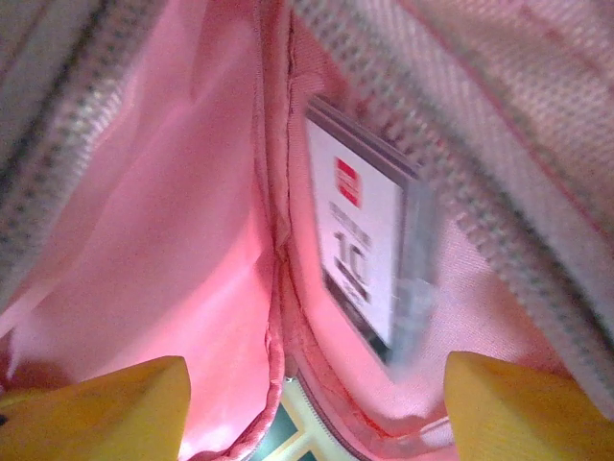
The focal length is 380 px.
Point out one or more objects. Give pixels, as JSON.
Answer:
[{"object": "zip", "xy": [537, 258]}, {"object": "pocket", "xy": [183, 240]}, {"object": "flat packet", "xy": [359, 258]}]

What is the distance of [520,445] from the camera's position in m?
0.061

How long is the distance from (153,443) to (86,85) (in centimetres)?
6.6

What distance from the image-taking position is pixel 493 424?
0.069m

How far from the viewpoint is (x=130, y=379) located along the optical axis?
0.254 feet

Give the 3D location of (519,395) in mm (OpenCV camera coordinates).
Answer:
(38, 29, 68)

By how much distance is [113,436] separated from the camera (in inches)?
2.39

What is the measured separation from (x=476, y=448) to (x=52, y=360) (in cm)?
10.5

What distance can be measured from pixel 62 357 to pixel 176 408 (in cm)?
4.0

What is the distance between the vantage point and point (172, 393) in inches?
3.30

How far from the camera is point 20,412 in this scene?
66 millimetres

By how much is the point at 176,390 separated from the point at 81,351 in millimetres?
39

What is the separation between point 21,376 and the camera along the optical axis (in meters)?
0.094

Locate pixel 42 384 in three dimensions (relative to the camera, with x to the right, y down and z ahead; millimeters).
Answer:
(-69, 39, 98)

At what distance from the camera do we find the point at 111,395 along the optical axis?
0.072m
